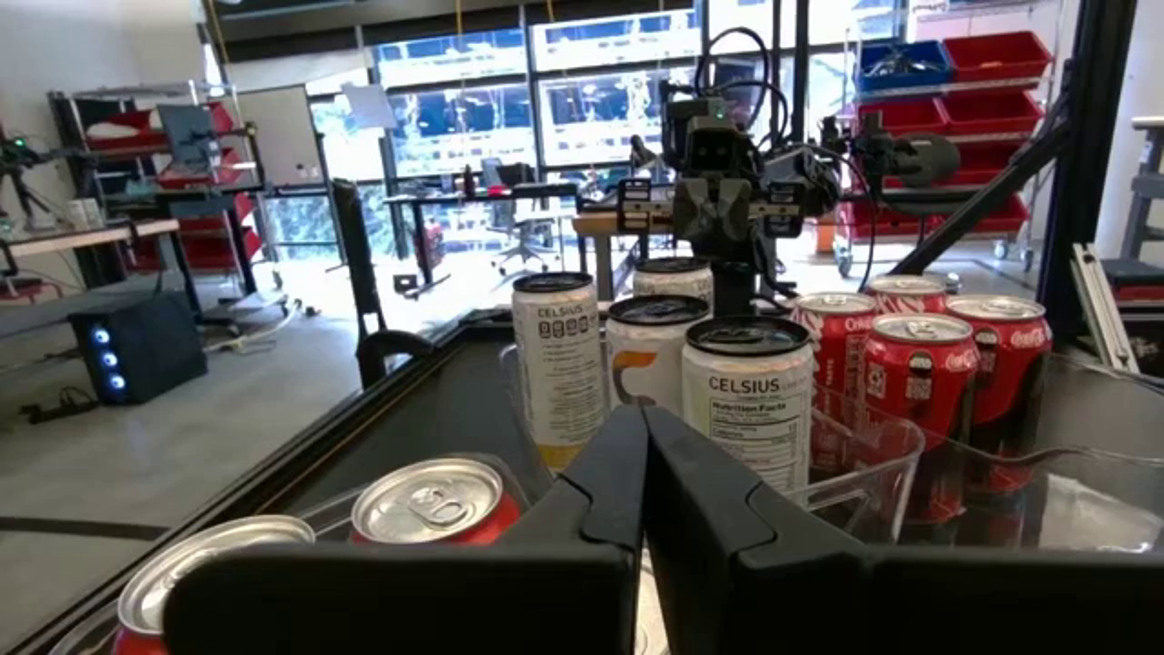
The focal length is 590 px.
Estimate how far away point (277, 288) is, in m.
4.18
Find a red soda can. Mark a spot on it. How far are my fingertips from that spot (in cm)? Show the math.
Where the fingertips would meet: pixel (642, 434), depth ≈ 11.0 cm
Red soda can: pixel (439, 501), depth ≈ 24.3 cm
Forward = object depth - fingertip depth = 24.3 - 11.0 = 13.3 cm
Right of the fingertips ≈ -7.2 cm
Down from the fingertips ≈ 5.1 cm
Straight-line distance = √(forward² + right² + down²) = √(13.3² + (-7.2)² + 5.1²) = 16.0 cm
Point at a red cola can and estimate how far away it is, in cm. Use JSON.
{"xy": [833, 315], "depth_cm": 40.4}
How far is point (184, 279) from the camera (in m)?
3.69
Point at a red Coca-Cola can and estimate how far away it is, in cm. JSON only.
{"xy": [919, 366], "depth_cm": 35.2}
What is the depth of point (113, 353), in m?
2.91
